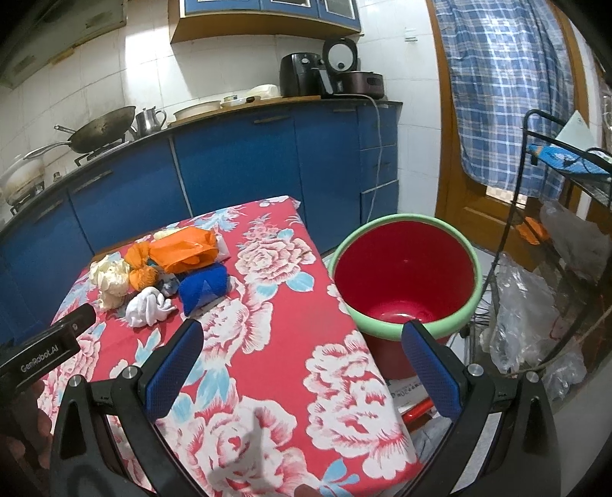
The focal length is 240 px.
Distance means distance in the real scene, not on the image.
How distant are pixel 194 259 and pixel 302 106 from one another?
31.85 inches

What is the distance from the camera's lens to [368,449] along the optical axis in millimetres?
122

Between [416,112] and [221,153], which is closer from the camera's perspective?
[221,153]

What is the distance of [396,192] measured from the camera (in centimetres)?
144.7

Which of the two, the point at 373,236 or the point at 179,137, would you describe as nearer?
the point at 373,236

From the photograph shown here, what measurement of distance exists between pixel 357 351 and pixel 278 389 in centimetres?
7.8

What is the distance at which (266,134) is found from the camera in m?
0.777

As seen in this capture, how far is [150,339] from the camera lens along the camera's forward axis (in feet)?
0.758

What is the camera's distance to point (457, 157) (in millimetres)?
1018

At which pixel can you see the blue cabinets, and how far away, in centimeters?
(237, 168), 76.9 centimeters

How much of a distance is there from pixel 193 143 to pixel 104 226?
39.7 cm

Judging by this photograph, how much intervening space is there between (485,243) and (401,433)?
1.392 m

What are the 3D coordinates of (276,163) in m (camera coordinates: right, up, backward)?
(-0.108, 0.348, -0.853)

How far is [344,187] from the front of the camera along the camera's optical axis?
113.3 centimetres

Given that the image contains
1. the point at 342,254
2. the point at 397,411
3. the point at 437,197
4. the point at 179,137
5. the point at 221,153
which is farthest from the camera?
the point at 437,197

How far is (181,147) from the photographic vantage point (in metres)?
0.616

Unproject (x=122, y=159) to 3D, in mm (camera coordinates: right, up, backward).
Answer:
(-546, 282, -506)

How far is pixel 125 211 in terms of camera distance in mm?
574
